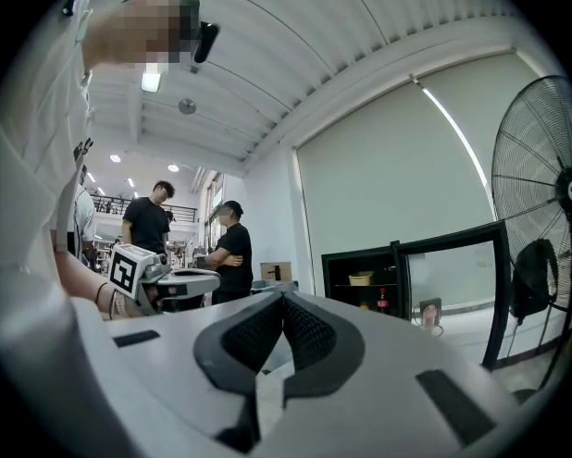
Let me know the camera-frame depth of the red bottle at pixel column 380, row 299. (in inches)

24.3 inches.

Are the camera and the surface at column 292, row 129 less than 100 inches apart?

Yep.

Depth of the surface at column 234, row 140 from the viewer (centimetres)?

204.4 centimetres.

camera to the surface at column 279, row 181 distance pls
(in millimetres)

1800 millimetres.

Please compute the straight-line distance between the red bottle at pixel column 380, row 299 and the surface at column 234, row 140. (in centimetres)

273.3 centimetres.

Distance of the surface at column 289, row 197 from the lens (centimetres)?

164.7 centimetres.

